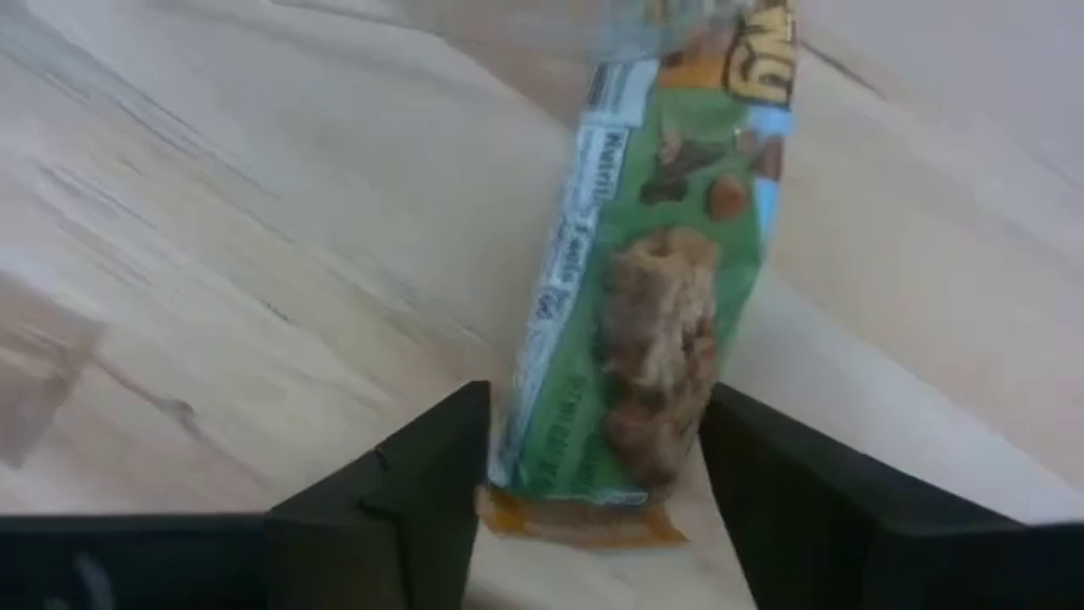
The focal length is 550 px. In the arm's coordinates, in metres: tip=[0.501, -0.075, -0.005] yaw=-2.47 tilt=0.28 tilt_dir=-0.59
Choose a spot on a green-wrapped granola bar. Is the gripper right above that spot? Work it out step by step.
Green-wrapped granola bar: at (652, 322)
Going straight down, the gripper lands at: (598, 402)
Gap right in the image ~ 0.008 m
Gap up in the image ~ 0.018 m
Image right, in the arm's axes = (cos(yaw), sin(yaw)) = (cos(-2.47), sin(-2.47)) = (-0.783, -0.622)
Image up, in the arm's axes = (-sin(yaw), cos(yaw)) = (0.622, -0.783)
Move = gap right * image right + gap up * image up = 0.008 * (-0.783, -0.622) + 0.018 * (0.622, -0.783) = (0.005, -0.019) m
Goal = tip + move = (0.501, -0.075) + (0.005, -0.019) = (0.506, -0.094) m
Distance to move = sqrt(0.005**2 + (-0.019)**2) = 0.01965 m
Lined up (within 0.02 m)? 0.01965 < 0.02, so yes
